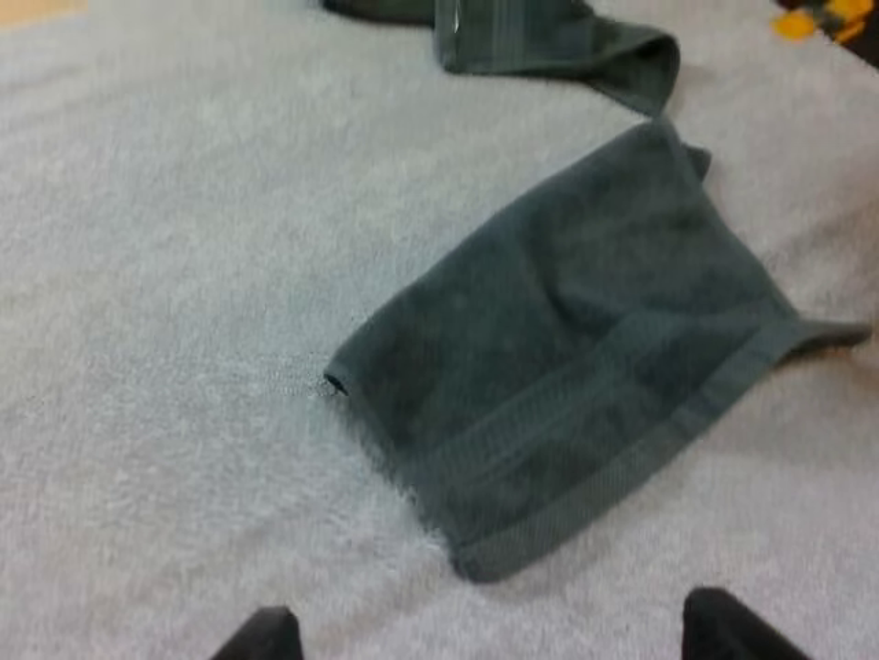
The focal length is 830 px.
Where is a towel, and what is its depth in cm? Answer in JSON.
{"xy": [578, 340], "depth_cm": 42.8}
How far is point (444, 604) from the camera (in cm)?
35.2
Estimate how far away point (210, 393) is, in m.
0.39
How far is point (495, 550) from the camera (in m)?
0.36
